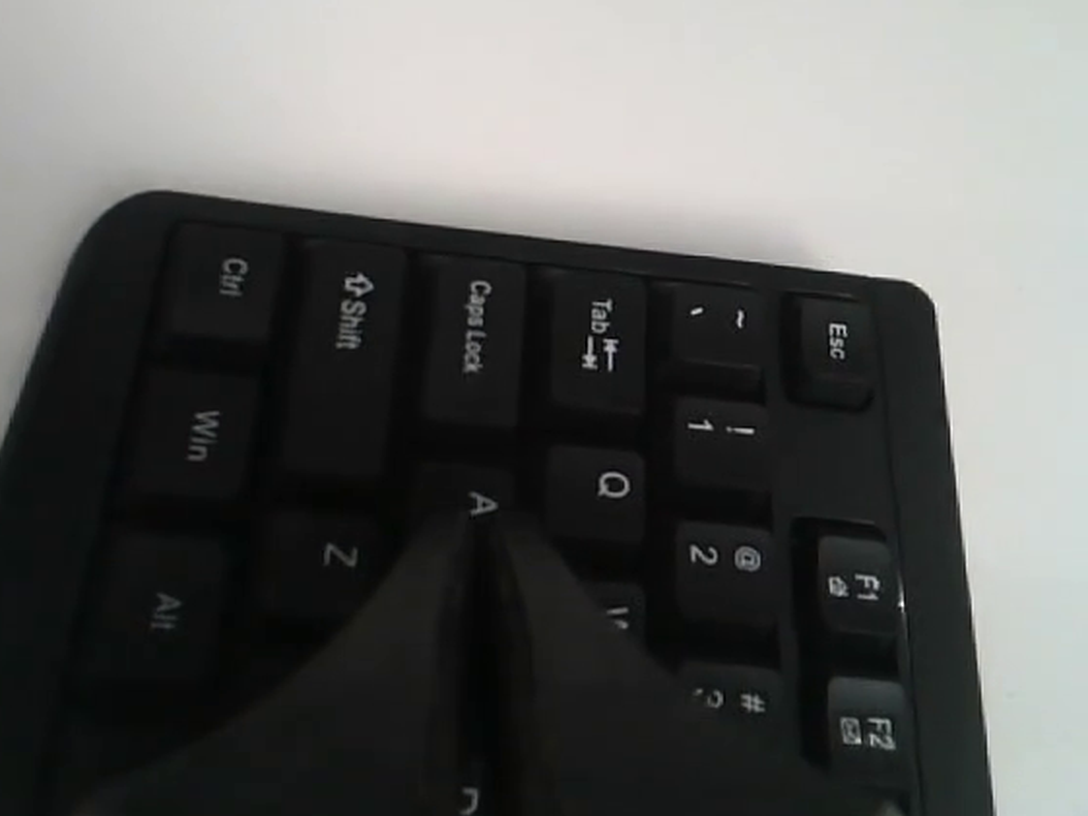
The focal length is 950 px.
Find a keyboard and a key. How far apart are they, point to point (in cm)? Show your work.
Keyboard: pixel (266, 384), depth ≈ 14.1 cm
Key: pixel (336, 433), depth ≈ 13.7 cm
Gap across the image ≈ 1.3 cm
Depth gap = 14.1 - 13.7 = 0.4 cm
Straight-line distance = √(gap across the image² + depth gap²) = √(1.3² + 0.4²) = 1.4 cm
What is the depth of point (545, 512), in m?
0.137
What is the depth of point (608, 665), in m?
0.078
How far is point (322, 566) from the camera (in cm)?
13.0
